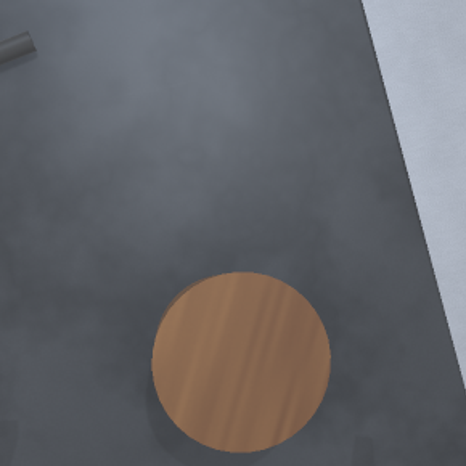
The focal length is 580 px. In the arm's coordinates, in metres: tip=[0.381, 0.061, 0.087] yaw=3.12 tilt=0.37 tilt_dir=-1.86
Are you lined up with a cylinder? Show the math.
Cylinder: at (240, 362)
Going straight down, the gripper lands at: (214, 359)
Offset right in the picture ≈ 0.007 m
Offset up in the picture ≈ -0.001 m
Picture right, in the arm's axes = (cos(yaw), sin(yaw)) = (cos(3.12), sin(3.12)) = (-1.000, 0.022)
Picture up, in the arm's axes = (-sin(yaw), cos(yaw)) = (-0.022, -1.000)
Move = offset right × picture right + offset up × picture up = 0.007 × (-1.000, 0.022) + (-0.001) × (-0.022, -1.000) = (-0.007, 0.001) m
New position = tip + move = (0.381, 0.061) + (-0.007, 0.001) = (0.374, 0.062) m
Distance to move = √((-0.007)² + 0.001²) = 0.007 m
Lined up (within 0.02 m)? 0.007 < 0.02, so yes
